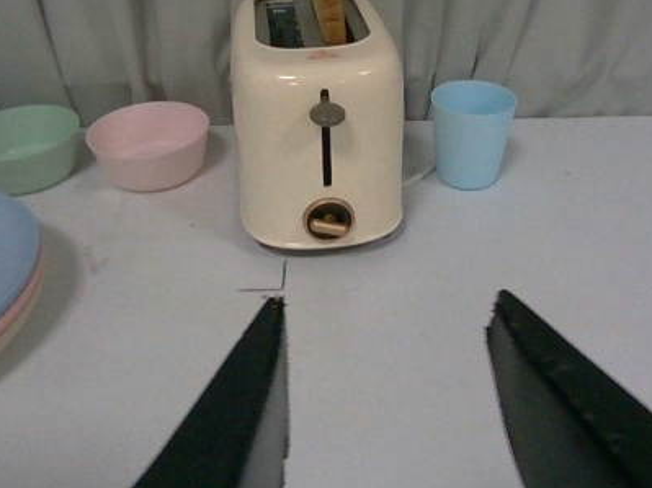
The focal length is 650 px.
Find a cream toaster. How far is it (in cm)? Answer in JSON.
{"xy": [317, 108], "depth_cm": 44.2}
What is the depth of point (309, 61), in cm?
46.5
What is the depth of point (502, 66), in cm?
67.6
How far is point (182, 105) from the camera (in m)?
0.684
